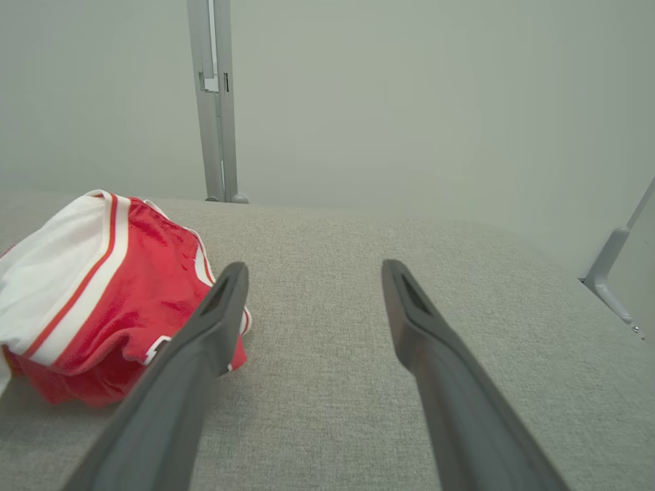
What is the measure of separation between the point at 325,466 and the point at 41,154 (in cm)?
89.5

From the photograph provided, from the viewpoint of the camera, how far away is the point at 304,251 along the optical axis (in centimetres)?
35.8

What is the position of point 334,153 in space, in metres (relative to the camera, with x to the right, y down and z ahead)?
(0.015, -0.202, 0.748)

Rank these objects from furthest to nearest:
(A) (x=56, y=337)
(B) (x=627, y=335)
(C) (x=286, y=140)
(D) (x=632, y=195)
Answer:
(D) (x=632, y=195) > (C) (x=286, y=140) > (B) (x=627, y=335) > (A) (x=56, y=337)

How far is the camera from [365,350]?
255 millimetres

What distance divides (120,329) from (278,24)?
647 millimetres

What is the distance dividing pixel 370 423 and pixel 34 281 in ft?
0.710

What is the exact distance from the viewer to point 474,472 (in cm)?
5.6

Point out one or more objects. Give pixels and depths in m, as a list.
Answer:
- garment (152,273): 0.200 m

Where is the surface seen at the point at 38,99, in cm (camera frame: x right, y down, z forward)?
(-61.0, -30.9, 64.9)

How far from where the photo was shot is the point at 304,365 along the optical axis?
9.27 inches

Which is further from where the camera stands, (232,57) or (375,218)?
(232,57)

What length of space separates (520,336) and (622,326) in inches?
4.79

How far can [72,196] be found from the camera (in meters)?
0.438

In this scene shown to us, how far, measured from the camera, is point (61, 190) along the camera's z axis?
750mm

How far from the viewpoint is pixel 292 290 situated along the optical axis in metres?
0.301

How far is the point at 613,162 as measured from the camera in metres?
0.780

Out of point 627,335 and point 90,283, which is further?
point 627,335
